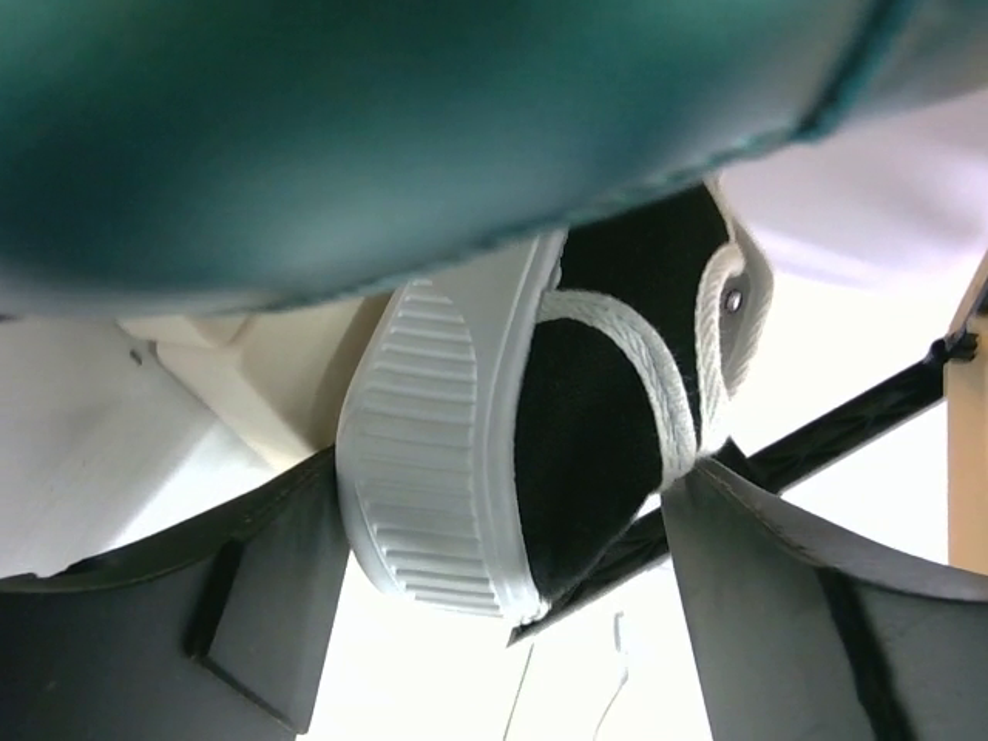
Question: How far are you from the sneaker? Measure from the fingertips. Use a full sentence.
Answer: The Euclidean distance from the gripper fingertips to the sneaker is 0.042 m.

